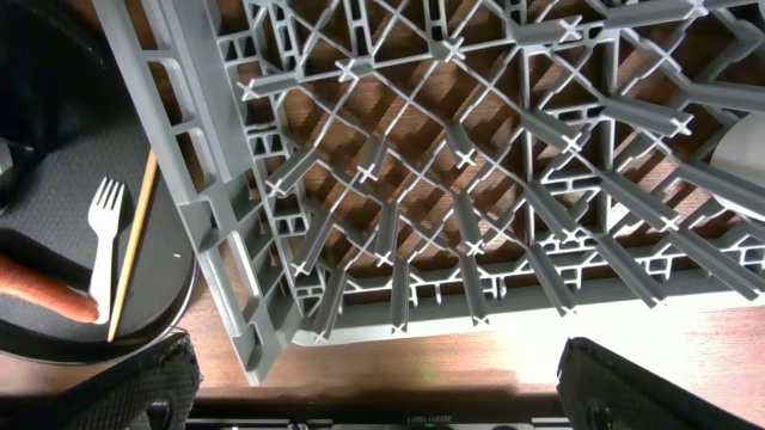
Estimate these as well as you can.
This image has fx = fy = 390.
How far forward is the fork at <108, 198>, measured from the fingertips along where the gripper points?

0.229 meters.

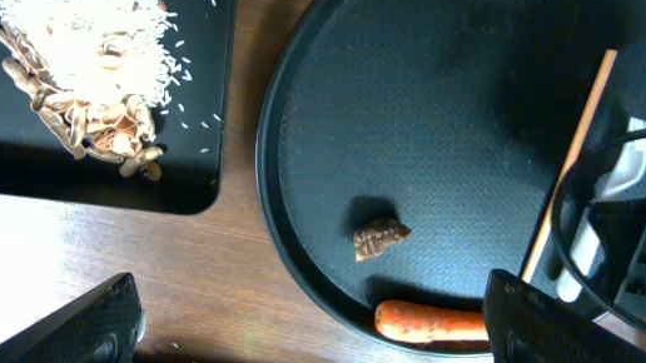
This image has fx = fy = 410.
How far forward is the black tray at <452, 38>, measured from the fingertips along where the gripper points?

0.231 meters.

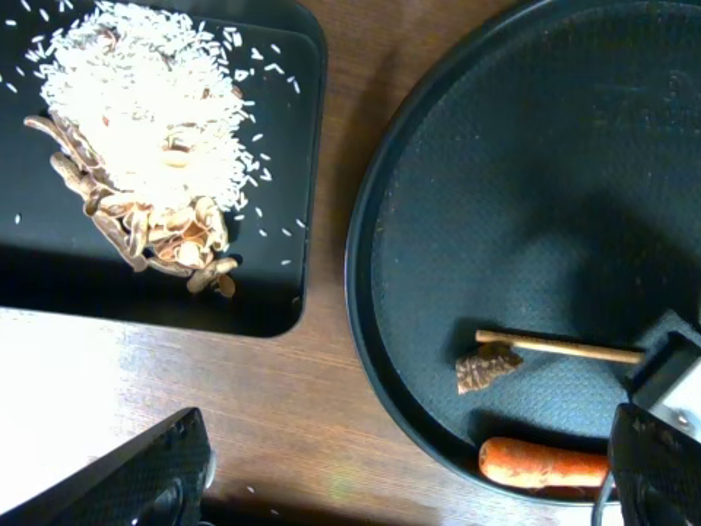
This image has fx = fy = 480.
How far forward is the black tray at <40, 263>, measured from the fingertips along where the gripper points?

0.204 meters.

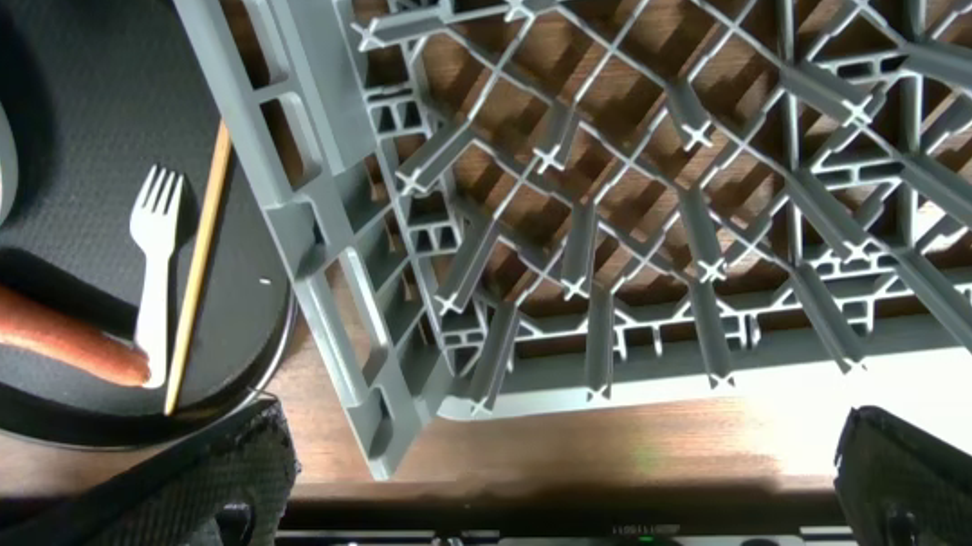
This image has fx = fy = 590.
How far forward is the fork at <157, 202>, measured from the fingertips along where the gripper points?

0.229 meters.

